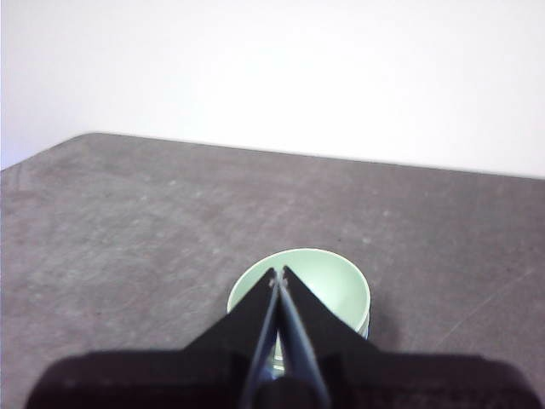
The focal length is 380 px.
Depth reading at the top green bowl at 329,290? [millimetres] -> 434 millimeters
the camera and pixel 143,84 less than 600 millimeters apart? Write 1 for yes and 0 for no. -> 0
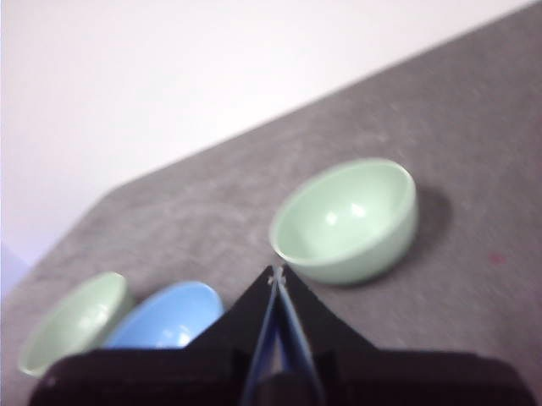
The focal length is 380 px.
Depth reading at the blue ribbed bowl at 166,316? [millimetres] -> 381 millimeters
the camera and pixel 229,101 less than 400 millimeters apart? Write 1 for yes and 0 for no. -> 0
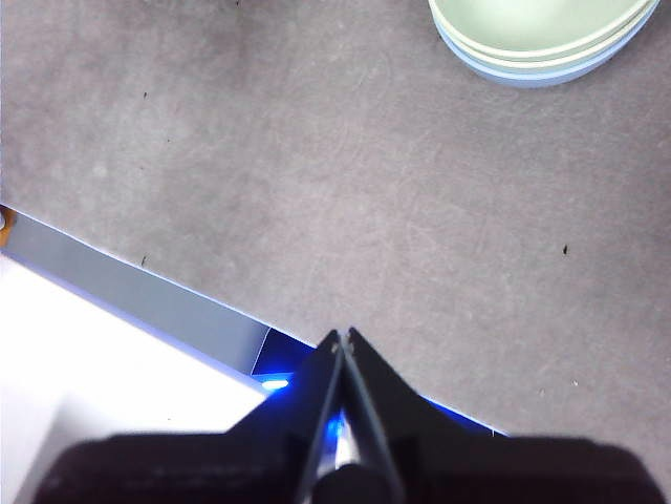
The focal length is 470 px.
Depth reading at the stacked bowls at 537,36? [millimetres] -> 335 millimeters
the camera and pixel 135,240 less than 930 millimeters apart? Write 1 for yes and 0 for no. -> 1
